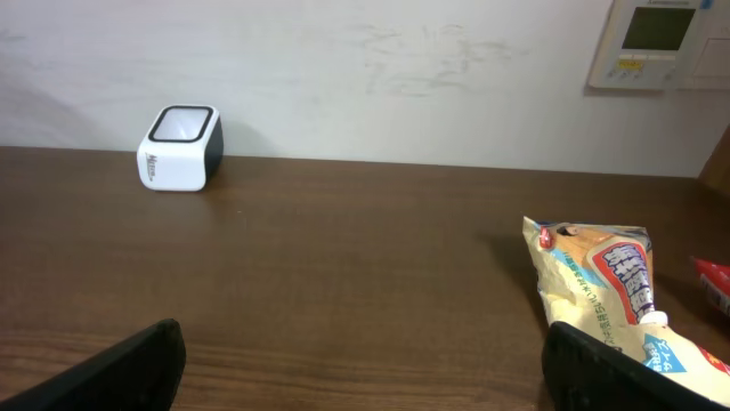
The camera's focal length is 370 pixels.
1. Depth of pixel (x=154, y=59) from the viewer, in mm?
560 millimeters
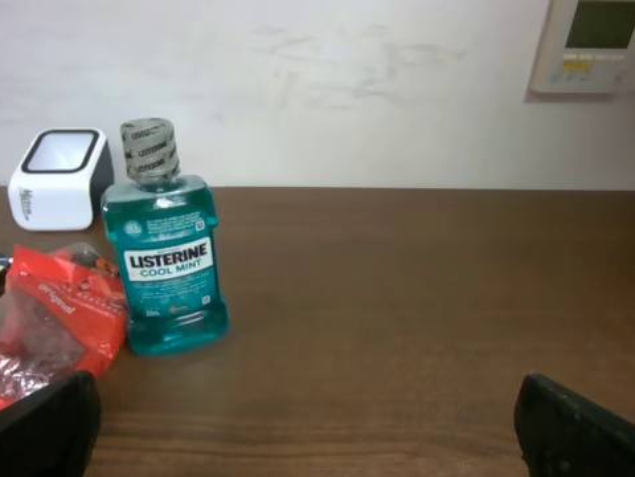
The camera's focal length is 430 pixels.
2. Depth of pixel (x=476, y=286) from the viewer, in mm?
423 millimeters
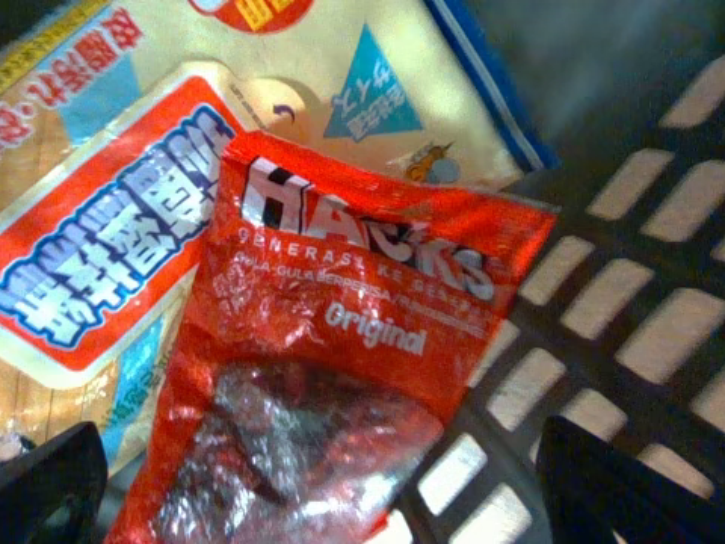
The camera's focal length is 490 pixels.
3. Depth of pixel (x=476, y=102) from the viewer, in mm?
148 millimeters
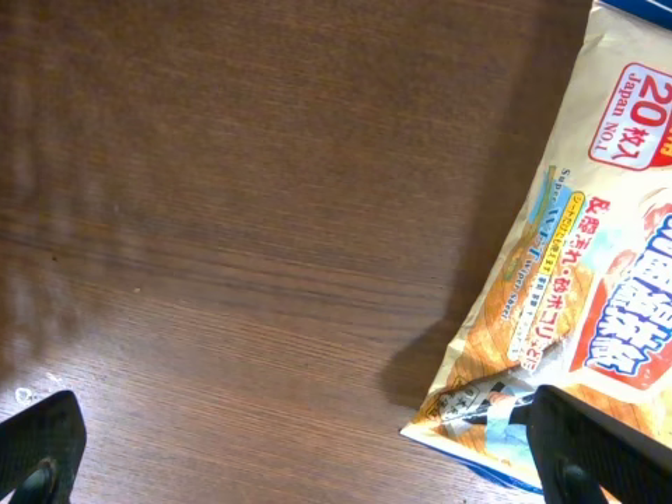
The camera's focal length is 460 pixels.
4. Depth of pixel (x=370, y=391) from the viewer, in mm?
254 millimeters
